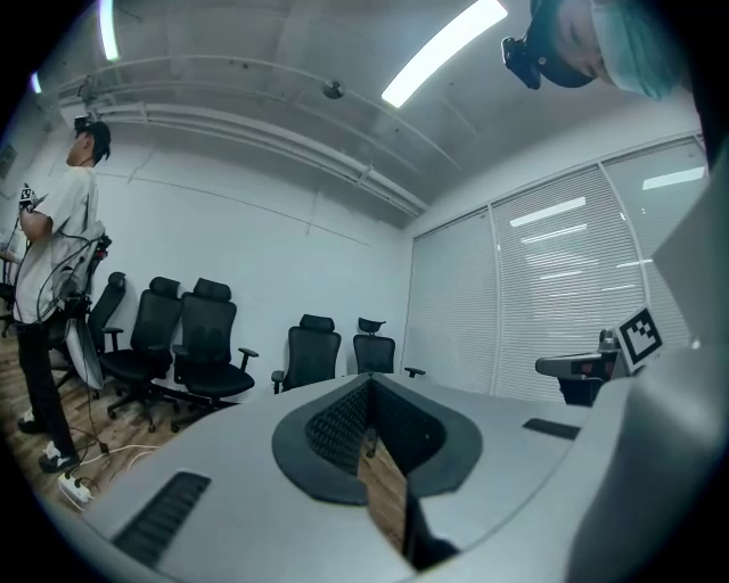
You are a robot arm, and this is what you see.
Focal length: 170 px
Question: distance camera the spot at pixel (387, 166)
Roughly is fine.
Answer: 8ft

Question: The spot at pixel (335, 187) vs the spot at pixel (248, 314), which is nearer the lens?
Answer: The spot at pixel (248, 314)

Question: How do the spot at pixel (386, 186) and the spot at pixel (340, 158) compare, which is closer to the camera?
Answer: The spot at pixel (340, 158)

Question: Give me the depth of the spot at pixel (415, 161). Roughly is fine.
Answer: 7ft

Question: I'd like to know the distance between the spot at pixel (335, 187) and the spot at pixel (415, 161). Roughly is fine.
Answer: 4ft

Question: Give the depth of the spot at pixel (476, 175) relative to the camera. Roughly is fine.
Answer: 5ft

